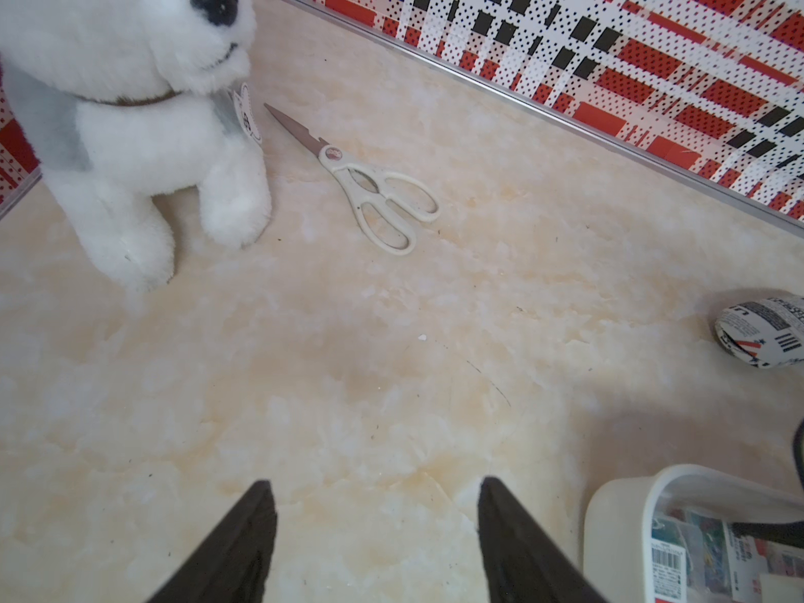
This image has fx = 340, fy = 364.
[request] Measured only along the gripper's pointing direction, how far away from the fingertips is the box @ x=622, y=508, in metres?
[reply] Approx. 0.078 metres.
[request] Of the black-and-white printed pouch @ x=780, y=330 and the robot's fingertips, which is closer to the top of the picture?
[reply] The black-and-white printed pouch @ x=780, y=330.
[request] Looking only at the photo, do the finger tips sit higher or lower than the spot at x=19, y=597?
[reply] Higher.
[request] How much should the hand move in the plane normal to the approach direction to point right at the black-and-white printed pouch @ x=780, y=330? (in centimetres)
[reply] 37.7 centimetres right, 7.8 centimetres down.
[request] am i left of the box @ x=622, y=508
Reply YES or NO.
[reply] YES.
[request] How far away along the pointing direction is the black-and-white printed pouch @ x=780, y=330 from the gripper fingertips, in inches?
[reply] Approx. 8.3 inches.
